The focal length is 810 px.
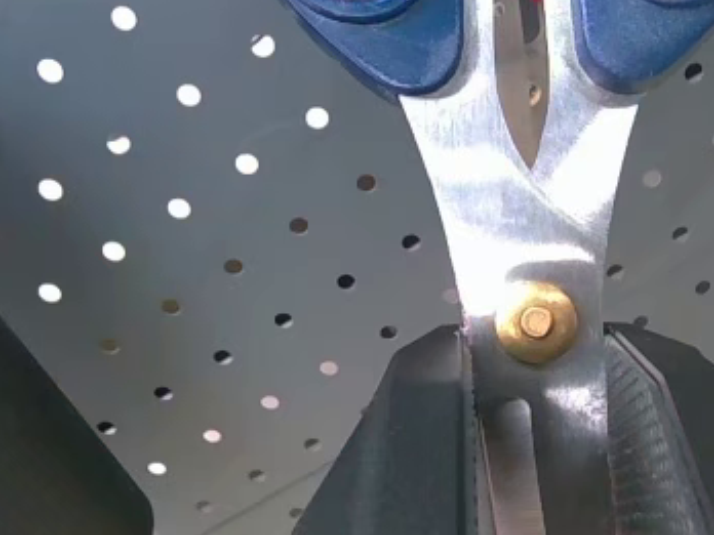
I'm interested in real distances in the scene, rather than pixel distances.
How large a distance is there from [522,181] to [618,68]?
1.6 centimetres

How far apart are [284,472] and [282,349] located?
57 mm

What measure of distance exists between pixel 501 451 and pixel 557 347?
0.048 feet

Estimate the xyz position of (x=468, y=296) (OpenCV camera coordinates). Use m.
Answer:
(0.013, 0.003, 0.093)

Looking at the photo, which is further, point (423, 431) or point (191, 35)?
point (191, 35)

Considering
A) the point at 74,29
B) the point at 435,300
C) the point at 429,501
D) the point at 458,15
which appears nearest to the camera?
the point at 429,501

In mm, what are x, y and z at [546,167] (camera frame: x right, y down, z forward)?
(21, -11, 90)

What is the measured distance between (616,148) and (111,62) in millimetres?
156

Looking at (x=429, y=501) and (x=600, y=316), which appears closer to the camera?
(x=429, y=501)

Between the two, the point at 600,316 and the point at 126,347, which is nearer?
the point at 600,316

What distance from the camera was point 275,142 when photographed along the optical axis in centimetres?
22.4

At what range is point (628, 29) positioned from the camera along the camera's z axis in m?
0.084

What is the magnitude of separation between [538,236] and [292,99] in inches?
5.43

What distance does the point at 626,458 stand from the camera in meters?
0.084

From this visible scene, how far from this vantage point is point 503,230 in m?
0.091

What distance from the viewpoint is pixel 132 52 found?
21.0cm

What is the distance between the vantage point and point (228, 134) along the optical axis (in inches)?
8.76

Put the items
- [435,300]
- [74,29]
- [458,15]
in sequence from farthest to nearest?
[435,300] > [74,29] > [458,15]

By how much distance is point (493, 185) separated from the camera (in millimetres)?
90

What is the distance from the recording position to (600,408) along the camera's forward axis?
92 millimetres

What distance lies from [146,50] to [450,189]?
0.141m

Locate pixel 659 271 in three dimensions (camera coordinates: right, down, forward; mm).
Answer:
(98, 1, 255)

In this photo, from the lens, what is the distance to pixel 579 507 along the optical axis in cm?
9.4
